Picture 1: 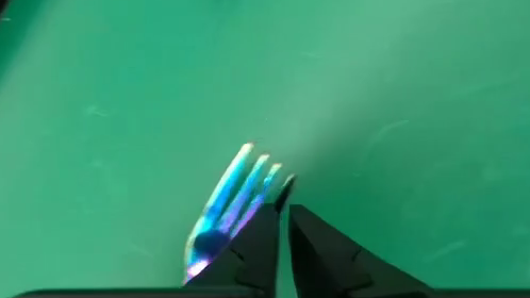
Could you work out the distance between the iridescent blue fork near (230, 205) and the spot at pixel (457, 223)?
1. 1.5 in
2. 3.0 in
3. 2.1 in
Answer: 2.
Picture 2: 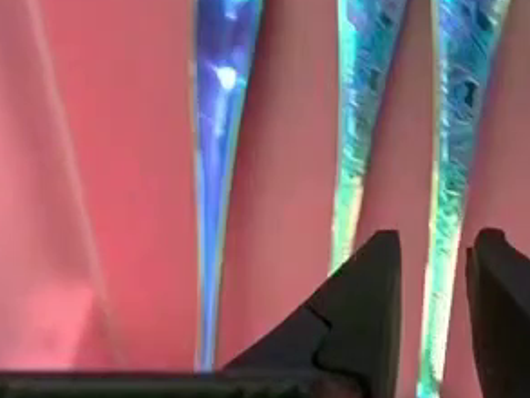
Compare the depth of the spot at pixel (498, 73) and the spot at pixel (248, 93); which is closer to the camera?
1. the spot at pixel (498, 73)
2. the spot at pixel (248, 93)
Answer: 1.
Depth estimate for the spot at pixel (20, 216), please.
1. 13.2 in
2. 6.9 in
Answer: 2.
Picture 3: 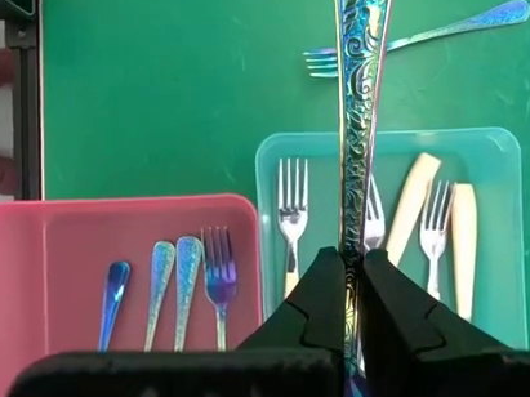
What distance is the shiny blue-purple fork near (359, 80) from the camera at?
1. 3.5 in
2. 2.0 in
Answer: 1.
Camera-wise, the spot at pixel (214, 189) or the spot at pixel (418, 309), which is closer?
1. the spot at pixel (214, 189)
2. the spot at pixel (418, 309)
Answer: 2.
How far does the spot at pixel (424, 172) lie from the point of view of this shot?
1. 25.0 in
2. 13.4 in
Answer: 2.
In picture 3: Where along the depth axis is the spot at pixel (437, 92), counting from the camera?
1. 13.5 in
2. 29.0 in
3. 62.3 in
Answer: 1.
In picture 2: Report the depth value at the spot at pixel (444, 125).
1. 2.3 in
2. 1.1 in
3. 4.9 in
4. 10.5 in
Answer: 3.
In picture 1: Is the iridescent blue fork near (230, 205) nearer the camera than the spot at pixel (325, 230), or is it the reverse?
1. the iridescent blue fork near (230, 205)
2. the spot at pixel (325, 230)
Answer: 2.
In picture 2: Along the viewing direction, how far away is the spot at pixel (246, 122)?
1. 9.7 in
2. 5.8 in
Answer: 2.
